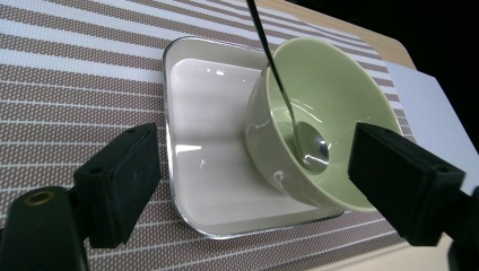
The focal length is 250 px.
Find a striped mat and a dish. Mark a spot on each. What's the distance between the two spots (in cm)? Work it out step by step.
Striped mat: pixel (68, 72), depth ≈ 15.9 cm
Dish: pixel (198, 169), depth ≈ 16.9 cm
Offset across the image ≈ 10.5 cm
Depth offset = 16.9 - 15.9 = 1.0 cm
Distance = sqrt(offset across the image^2 + depth offset^2) = sqrt(10.5^2 + 1.0^2) = 10.5 cm
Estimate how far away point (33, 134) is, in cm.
13.6
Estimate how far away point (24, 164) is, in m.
0.128
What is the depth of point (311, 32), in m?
0.315
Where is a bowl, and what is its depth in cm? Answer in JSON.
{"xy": [333, 113], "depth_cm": 21.4}
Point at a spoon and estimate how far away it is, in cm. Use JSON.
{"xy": [307, 147], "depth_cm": 20.0}
